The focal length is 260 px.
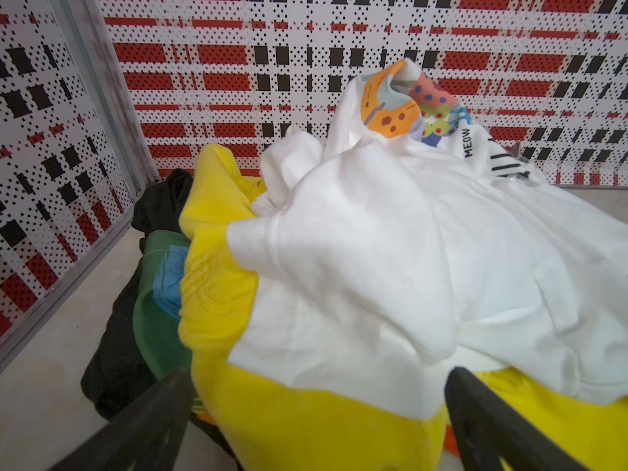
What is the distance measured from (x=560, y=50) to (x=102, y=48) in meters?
0.658

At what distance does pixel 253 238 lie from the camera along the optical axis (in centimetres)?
11.8

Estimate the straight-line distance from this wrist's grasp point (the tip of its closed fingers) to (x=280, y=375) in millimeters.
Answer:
30

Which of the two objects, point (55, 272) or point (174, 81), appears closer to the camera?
point (55, 272)

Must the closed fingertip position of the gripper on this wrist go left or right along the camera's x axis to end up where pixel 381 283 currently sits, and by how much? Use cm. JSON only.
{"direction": "right", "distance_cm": 2.6}

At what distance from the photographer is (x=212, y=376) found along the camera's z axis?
0.422ft

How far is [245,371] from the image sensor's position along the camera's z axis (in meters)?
0.123

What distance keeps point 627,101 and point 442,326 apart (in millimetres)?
618

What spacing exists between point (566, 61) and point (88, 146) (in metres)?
0.718

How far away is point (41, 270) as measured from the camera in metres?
0.318

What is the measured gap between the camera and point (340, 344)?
0.401 feet

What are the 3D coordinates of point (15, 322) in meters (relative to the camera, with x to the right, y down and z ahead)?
(-0.322, 0.088, 0.291)

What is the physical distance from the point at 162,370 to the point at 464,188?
0.682ft

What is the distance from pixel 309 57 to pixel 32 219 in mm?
400

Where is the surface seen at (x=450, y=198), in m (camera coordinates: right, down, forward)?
(0.075, -0.019, 0.144)

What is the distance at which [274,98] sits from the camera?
0.423 meters

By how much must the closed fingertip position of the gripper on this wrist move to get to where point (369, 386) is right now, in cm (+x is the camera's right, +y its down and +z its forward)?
(2.3, 0.9, 1.7)

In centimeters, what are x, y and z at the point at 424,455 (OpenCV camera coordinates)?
(4.2, 7.8, 10.0)

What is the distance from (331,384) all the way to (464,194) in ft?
0.385

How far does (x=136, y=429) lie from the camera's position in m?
0.069

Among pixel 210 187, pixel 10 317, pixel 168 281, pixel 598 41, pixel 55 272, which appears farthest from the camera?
pixel 598 41

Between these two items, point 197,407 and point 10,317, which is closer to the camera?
point 197,407

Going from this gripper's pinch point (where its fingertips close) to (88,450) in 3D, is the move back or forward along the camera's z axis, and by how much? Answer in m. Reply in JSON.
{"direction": "back", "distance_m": 0.034}

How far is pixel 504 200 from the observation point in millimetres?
163

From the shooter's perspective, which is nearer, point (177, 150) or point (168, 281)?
point (168, 281)

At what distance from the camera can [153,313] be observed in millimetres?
174

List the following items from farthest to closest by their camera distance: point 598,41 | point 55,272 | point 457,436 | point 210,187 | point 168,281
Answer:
point 598,41 → point 55,272 → point 210,187 → point 168,281 → point 457,436
